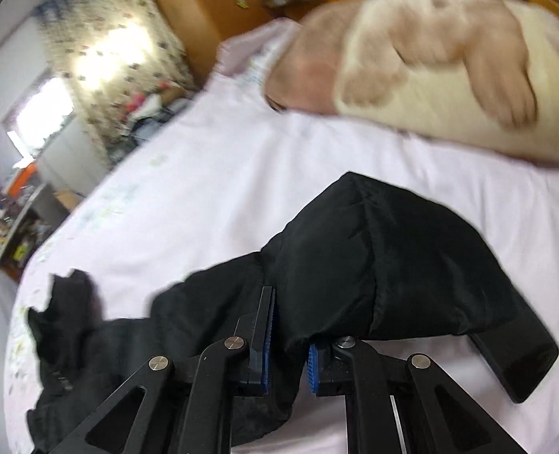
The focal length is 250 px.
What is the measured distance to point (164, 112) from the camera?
4.331 feet

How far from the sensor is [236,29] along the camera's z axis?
90.0 cm

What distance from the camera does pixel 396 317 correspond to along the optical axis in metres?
0.09

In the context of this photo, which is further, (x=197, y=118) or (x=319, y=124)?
(x=197, y=118)

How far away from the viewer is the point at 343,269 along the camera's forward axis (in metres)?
0.10

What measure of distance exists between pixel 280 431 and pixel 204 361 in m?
0.17

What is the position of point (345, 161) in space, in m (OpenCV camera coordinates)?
(0.097, -0.098, 0.344)

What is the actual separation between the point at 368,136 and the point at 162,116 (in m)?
1.42

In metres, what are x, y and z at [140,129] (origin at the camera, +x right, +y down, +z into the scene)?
(-0.897, -0.633, 1.306)

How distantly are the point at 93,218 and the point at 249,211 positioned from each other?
673mm

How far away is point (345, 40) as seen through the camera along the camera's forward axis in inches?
15.13

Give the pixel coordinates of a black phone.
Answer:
(523, 360)

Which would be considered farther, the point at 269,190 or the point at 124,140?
the point at 124,140

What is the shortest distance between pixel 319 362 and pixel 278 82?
604 mm

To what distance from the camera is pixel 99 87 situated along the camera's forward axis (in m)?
1.17

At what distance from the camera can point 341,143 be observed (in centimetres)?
36.7

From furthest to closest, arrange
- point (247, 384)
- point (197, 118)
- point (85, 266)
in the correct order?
point (197, 118) > point (85, 266) > point (247, 384)

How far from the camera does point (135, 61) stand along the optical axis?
4.020ft
